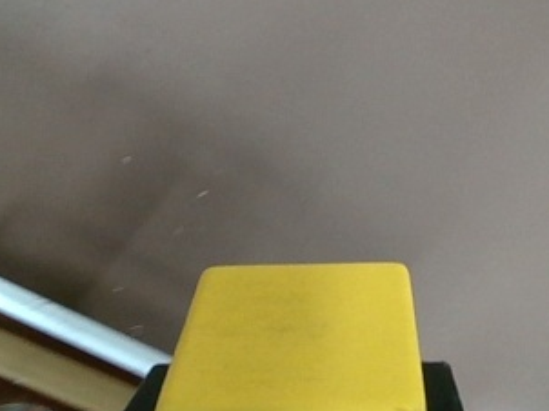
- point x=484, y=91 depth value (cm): 46.7
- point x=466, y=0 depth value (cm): 43.6
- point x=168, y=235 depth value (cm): 50.8
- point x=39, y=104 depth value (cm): 45.8
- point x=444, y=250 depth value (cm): 52.6
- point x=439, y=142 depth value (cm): 48.4
